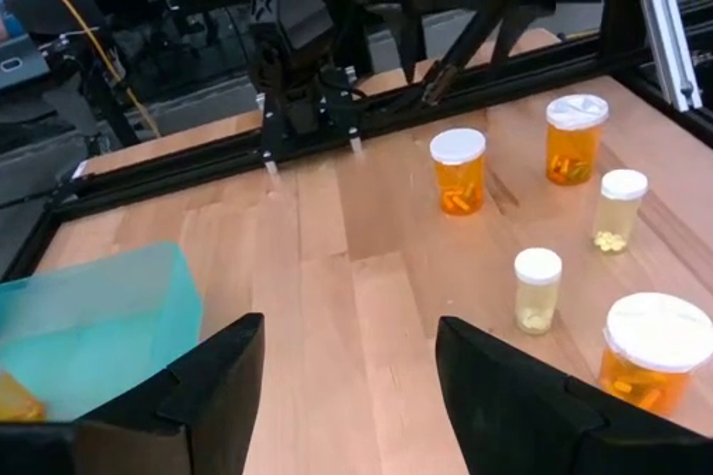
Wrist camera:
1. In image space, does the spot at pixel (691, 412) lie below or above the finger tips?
Below
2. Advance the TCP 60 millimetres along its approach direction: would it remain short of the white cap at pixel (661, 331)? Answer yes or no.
Yes
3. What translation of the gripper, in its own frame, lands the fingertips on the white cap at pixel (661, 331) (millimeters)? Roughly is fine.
164 millimetres right / 56 millimetres down / 105 millimetres forward
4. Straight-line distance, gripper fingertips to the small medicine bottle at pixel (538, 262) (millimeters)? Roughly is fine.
Approx. 220 millimetres
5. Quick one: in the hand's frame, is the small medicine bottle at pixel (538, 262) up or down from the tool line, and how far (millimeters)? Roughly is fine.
44 millimetres down
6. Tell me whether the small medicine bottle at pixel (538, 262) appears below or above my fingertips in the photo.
Above
